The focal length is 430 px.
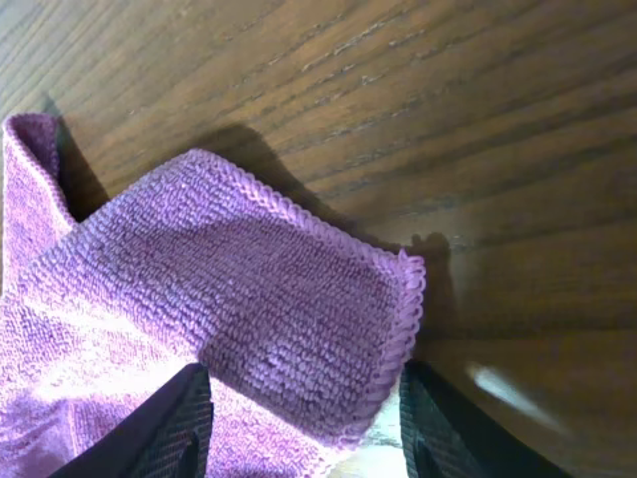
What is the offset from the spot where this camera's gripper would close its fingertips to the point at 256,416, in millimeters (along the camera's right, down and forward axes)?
(-13, 15, 25)

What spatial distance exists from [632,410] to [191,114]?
120 millimetres

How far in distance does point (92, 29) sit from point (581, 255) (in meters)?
0.16

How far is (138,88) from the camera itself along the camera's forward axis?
0.14 metres

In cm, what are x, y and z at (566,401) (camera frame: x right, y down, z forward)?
(4.5, 2.9, 7.9)

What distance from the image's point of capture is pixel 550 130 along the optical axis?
2.88 inches

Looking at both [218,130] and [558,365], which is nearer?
[558,365]

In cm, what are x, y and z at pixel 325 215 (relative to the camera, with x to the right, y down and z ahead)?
(0.2, -0.5, 10.2)

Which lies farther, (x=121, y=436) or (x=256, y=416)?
(x=256, y=416)

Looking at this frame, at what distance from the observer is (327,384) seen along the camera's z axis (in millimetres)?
86

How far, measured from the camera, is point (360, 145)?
0.307ft

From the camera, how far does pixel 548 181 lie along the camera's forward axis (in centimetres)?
7.5

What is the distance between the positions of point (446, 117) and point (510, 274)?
0.104 feet

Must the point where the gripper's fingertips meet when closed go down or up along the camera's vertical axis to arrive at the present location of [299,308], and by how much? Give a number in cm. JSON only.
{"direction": "up", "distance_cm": 2.0}

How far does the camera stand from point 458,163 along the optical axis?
0.271ft

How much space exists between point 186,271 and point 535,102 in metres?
0.08

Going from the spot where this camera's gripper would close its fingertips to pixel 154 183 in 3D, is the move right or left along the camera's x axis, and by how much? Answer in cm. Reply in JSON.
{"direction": "left", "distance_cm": 3.9}

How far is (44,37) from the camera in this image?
0.539 feet

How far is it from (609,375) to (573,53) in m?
0.05

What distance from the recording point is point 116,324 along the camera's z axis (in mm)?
104

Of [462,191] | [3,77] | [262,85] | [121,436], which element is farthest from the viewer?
[3,77]

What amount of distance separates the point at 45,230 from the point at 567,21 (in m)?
0.18

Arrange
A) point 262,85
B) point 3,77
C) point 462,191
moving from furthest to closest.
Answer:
1. point 3,77
2. point 262,85
3. point 462,191

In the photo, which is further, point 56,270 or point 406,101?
point 56,270

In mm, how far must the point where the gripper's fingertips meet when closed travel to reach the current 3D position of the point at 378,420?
22

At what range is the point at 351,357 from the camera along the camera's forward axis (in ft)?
0.28

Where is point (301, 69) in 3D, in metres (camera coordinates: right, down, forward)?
(-0.004, -0.039, 0.099)
